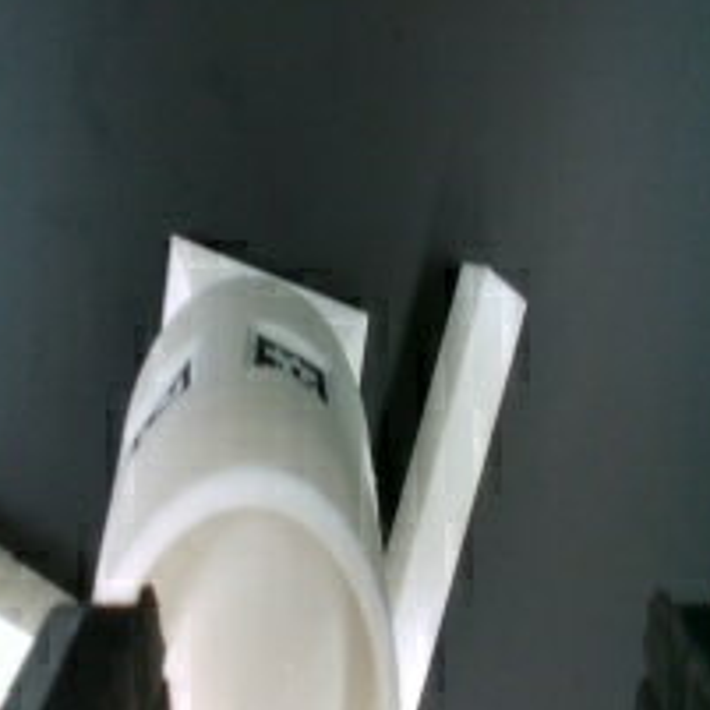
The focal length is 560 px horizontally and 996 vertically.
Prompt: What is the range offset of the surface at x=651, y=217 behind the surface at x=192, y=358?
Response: roughly 5.2 inches

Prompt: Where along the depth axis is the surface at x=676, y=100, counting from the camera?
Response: roughly 10.8 inches

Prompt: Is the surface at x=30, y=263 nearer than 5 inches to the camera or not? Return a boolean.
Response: false

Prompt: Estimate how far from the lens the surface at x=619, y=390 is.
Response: roughly 11.1 inches

